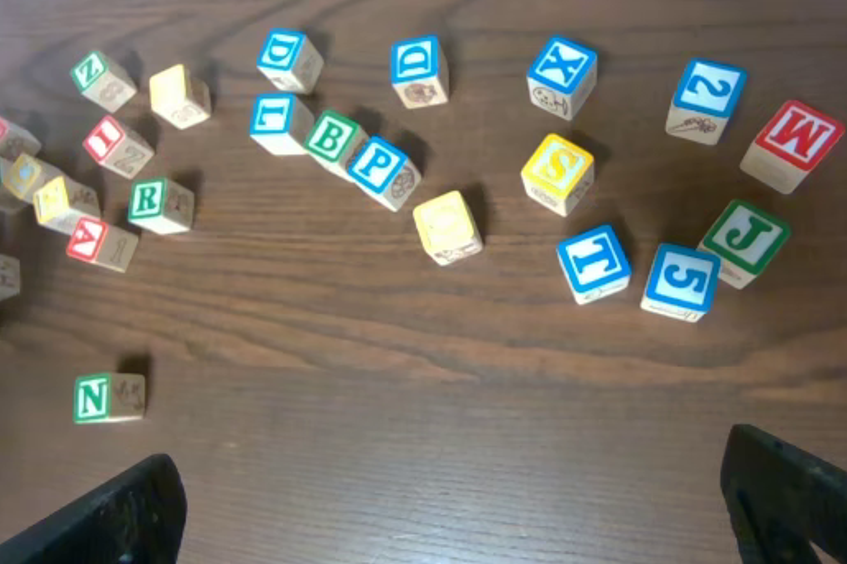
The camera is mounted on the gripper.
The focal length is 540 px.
1. What's the approach-axis offset to the blue-framed cube seen at (592, 258) from the fingertips in centimetres?
~18.8 centimetres
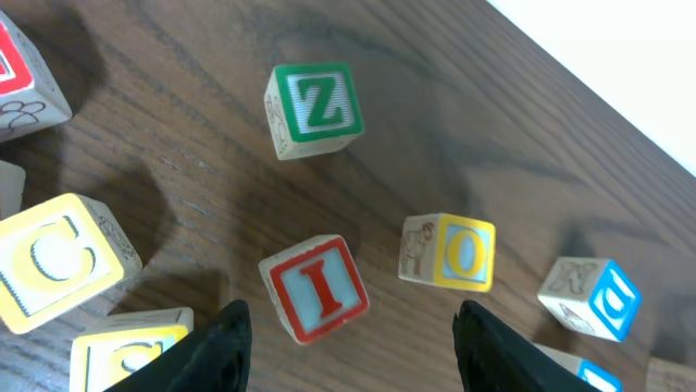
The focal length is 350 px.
2. What's the approach-axis offset to the pale-yellow-topped wooden cube seen at (69, 255) from the fingertips in centimetres?
~1.1 centimetres
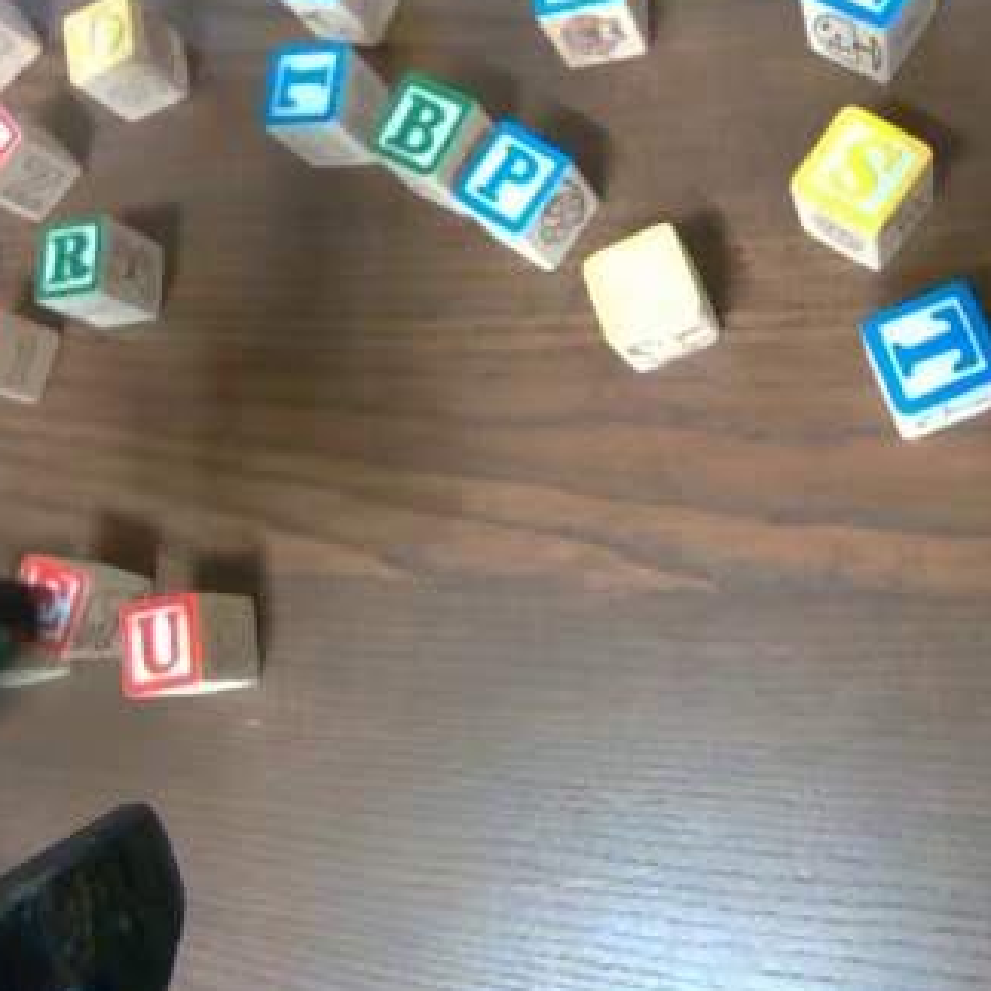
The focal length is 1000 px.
3. What's the approach-axis offset to the pale-yellow-topped cube seen at (640, 276) from the fingertips in centimetres?
~22.2 centimetres
